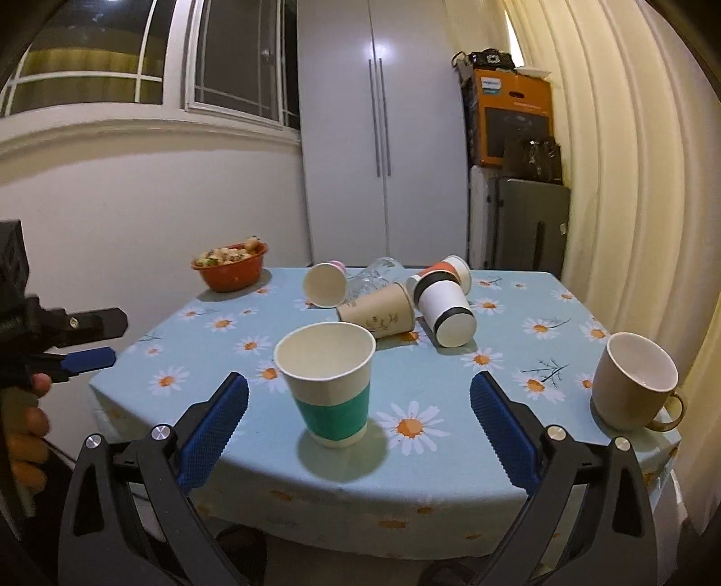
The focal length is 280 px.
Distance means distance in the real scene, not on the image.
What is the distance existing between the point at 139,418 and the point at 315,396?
9.63 inches

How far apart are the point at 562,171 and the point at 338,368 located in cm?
136.9

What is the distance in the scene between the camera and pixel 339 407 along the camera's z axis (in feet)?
0.609

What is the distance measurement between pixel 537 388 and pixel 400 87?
1.696 metres

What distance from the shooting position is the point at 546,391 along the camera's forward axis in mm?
236

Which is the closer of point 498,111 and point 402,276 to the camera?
point 402,276

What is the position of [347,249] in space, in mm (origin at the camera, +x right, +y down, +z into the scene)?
(-65, -322, 1782)

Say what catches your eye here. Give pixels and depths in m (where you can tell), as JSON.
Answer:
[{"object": "brown cup", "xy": [381, 313], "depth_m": 0.334}, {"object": "glass", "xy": [376, 275]}, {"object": "teal cup", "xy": [331, 387], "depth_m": 0.174}, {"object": "white cup", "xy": [445, 309], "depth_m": 0.320}, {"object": "orange cup", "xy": [444, 267]}]

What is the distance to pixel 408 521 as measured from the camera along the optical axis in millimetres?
179

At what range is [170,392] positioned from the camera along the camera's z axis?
0.272m

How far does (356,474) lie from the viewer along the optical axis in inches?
7.35

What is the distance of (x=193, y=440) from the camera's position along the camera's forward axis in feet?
0.213

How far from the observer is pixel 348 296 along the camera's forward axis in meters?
0.426

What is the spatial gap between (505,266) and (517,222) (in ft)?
0.709

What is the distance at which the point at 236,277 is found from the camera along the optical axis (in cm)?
53.8

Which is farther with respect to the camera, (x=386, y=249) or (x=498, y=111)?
(x=386, y=249)

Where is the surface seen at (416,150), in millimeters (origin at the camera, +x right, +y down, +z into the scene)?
(347, -869, 1428)

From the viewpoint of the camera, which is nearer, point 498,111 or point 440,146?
point 498,111
